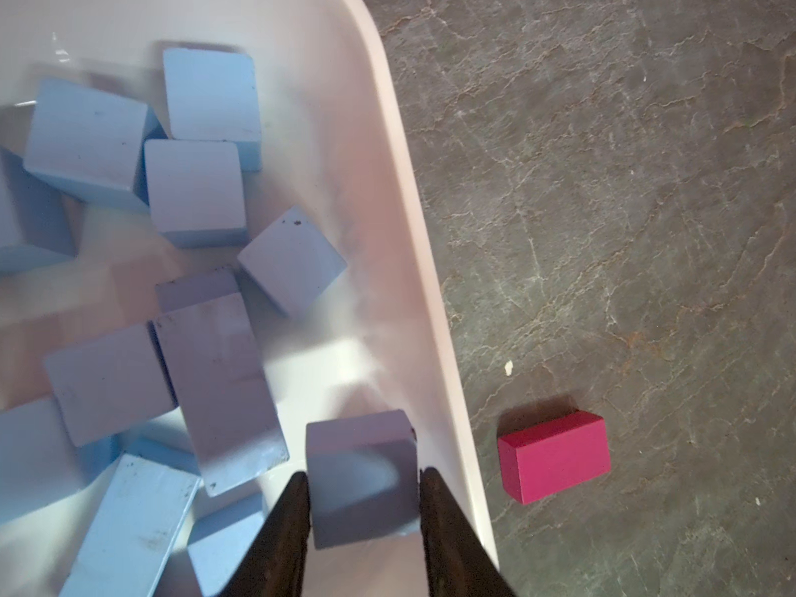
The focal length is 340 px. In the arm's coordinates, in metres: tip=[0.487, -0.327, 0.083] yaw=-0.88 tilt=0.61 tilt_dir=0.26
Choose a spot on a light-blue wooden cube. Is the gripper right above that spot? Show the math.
Light-blue wooden cube: at (356, 445)
Going straight down, the gripper lands at: (365, 485)
Offset right in the image ≈ -0.005 m
Offset up in the image ≈ 0.013 m
Image right, in the arm's axes = (cos(yaw), sin(yaw)) = (cos(-0.88), sin(-0.88)) = (0.637, -0.771)
Image up, in the arm's axes = (-sin(yaw), cos(yaw)) = (0.771, 0.637)
Move = offset right × image right + offset up × image up = -0.005 × (0.637, -0.771) + 0.013 × (0.771, 0.637) = (0.007, 0.012) m
Goal = tip + move = (0.487, -0.327) + (0.007, 0.012) = (0.494, -0.315) m
Distance to move = √(0.007² + 0.012²) = 0.014 m
Lined up (within 0.02 m)? 0.014 < 0.02, so yes
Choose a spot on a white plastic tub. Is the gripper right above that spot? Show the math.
White plastic tub: at (407, 206)
Going straight down, the gripper lands at: (365, 485)
Offset right in the image ≈ 0.013 m
Offset up in the image ≈ 0.076 m
Image right, in the arm's axes = (cos(yaw), sin(yaw)) = (cos(-0.88), sin(-0.88)) = (0.637, -0.771)
Image up, in the arm's axes = (-sin(yaw), cos(yaw)) = (0.771, 0.637)
Move = offset right × image right + offset up × image up = 0.013 × (0.637, -0.771) + 0.076 × (0.771, 0.637) = (0.067, 0.038) m
Goal = tip + move = (0.487, -0.327) + (0.067, 0.038) = (0.554, -0.289) m
Distance to move = √(0.067² + 0.038²) = 0.077 m
Lined up (within 0.02 m)? 0.077 ≥ 0.02, so no
